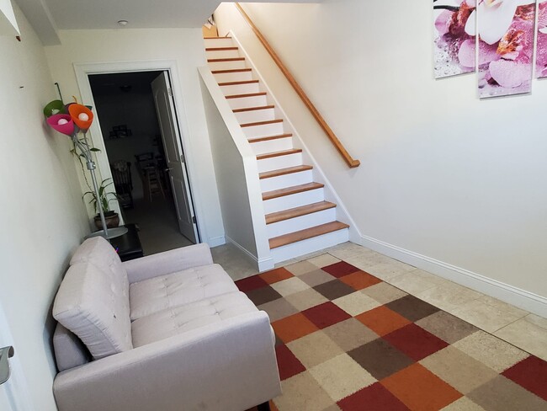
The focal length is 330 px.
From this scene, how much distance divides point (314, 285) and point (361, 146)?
4.46ft

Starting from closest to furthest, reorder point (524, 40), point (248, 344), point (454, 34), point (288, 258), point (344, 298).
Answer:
1. point (248, 344)
2. point (524, 40)
3. point (454, 34)
4. point (344, 298)
5. point (288, 258)

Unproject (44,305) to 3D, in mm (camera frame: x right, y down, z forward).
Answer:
(-930, 404, 1346)

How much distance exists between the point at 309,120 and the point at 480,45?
196 centimetres

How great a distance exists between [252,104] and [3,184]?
353 cm

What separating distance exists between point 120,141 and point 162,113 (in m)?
3.87

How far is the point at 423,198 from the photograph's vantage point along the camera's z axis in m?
2.59

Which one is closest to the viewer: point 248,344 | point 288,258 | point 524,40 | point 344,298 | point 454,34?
point 248,344

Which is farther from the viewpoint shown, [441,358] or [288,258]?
[288,258]

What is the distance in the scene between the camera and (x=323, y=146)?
3596mm

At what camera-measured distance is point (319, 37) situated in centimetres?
330

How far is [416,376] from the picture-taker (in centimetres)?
168

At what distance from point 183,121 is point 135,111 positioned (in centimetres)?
436

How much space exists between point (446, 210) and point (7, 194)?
2.55 m

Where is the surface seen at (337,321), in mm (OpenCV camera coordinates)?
(421, 766, 2197)

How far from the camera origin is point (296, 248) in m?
3.28

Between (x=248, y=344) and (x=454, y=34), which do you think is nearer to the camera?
(x=248, y=344)

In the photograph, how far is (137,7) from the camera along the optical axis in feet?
8.99

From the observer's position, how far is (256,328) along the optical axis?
1.40 meters

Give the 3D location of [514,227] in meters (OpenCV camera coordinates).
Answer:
(1.48, 0.14, 2.04)

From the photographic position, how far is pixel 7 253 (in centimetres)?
106

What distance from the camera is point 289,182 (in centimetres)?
375

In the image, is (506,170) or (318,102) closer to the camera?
(506,170)
